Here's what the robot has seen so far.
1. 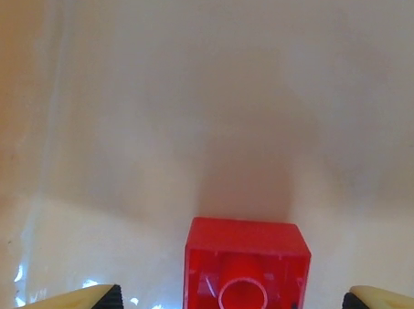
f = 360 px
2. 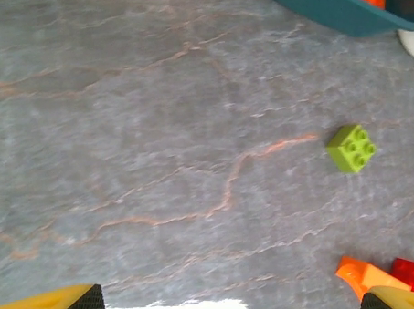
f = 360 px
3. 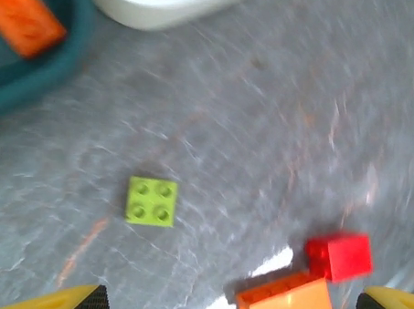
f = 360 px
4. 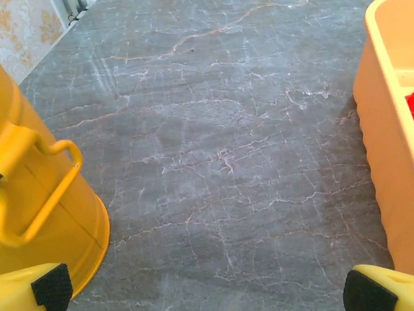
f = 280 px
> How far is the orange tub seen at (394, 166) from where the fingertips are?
0.117 m
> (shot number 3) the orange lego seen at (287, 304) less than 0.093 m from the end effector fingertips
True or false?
false
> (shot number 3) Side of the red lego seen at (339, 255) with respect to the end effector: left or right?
right
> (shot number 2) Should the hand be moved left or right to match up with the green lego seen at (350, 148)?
right
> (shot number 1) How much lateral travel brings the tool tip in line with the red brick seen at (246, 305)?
right by 0.004 m
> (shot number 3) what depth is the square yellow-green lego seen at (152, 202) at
0.249 m
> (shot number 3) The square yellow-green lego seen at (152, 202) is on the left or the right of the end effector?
left
